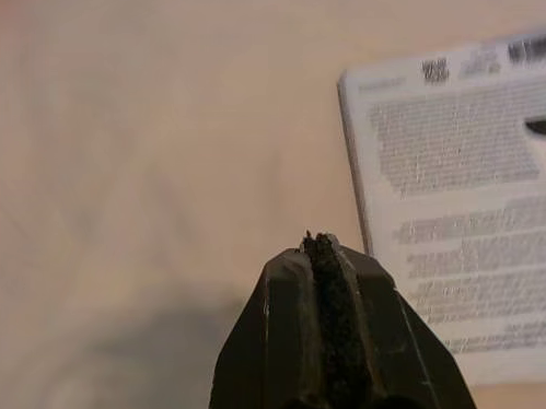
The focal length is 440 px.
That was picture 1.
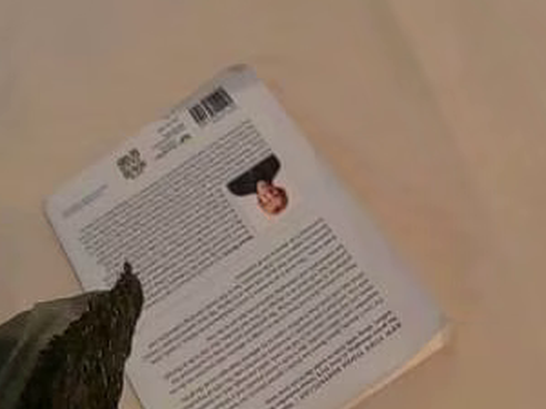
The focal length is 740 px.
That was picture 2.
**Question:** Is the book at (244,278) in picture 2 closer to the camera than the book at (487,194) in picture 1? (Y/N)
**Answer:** N

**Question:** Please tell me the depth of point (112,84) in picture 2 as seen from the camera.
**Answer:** 0.449 meters

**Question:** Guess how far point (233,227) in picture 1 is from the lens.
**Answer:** 0.244 meters

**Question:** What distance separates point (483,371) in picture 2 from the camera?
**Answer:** 0.331 meters

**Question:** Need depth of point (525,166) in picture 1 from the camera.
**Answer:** 0.238 meters

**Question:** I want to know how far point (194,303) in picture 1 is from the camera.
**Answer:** 0.225 meters

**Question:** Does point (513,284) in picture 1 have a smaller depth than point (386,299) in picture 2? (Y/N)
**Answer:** Y

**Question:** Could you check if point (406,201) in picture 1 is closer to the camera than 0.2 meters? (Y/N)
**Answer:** N

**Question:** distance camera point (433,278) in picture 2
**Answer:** 0.353 meters

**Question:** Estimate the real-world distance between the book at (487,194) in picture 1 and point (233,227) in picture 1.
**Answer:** 0.138 meters

